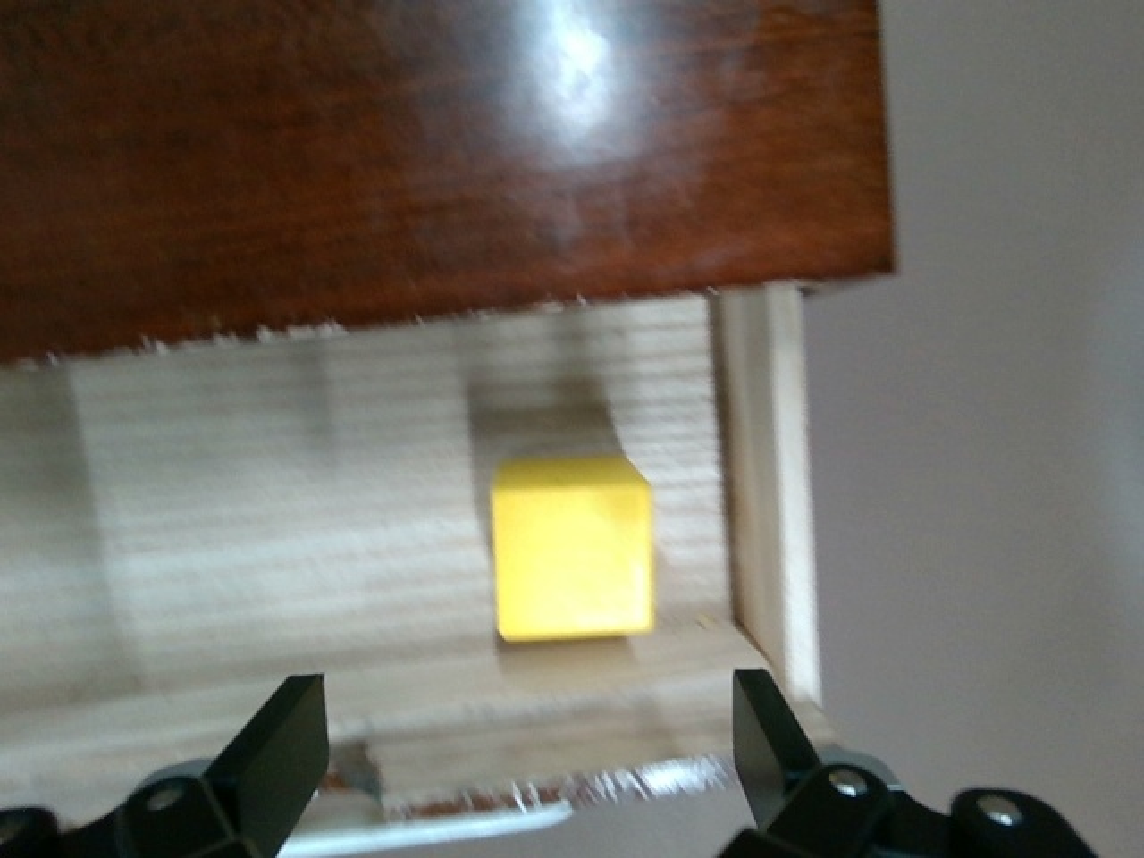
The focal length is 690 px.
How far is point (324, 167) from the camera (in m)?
0.164
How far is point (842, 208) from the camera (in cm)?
17.3
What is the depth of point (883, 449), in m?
0.386
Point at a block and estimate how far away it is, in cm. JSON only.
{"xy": [574, 553], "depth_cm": 21.3}
